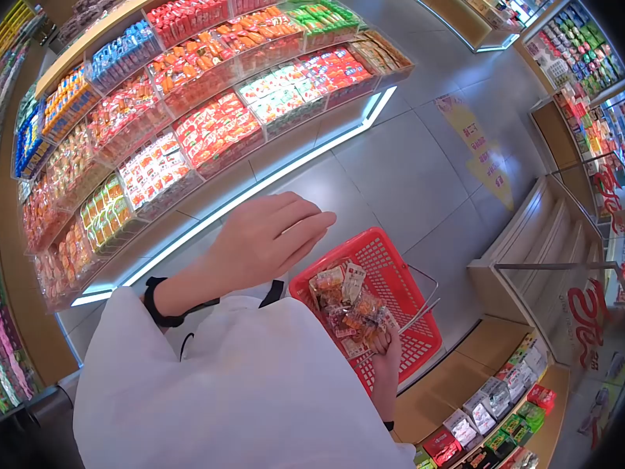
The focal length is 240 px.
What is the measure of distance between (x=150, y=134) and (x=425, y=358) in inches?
48.09

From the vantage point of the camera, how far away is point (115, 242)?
2.267 feet

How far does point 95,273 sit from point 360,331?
117.1cm

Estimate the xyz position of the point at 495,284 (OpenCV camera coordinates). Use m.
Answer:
(1.357, 0.358, 1.360)

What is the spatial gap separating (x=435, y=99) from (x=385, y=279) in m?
1.918

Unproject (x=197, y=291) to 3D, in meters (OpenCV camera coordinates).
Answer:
(-0.124, 0.062, 0.234)

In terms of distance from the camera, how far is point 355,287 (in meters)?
0.901

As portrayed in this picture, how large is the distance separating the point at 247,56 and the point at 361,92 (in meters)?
0.518

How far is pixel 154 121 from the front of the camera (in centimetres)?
61.8

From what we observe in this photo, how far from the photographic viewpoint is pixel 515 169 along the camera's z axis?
2108 millimetres

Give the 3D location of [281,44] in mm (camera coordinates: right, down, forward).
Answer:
(-98, -665, 644)

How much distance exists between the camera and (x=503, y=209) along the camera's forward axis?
1.860m

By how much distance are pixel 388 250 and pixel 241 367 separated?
591 mm

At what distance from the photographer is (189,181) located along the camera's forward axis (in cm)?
74.1

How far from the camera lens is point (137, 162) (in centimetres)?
68.0

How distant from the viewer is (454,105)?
1795 mm

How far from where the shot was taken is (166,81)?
0.547 meters

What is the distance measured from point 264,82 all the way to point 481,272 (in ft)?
5.914
